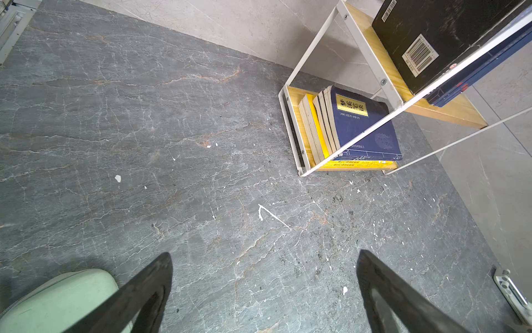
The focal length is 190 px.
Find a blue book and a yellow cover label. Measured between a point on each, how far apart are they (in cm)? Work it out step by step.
Blue book: at (357, 111), depth ≈ 38.0 cm
Yellow cover label: at (309, 96), depth ≈ 39.2 cm
Gap across the image ≈ 10.1 cm
Depth gap = 39.2 − 38.0 = 1.2 cm
Straight-line distance = √(gap across the image² + depth gap²) = √(10.1² + 1.2²) = 10.2 cm
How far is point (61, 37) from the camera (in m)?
0.296
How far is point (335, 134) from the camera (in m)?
0.336
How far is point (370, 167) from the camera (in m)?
0.420
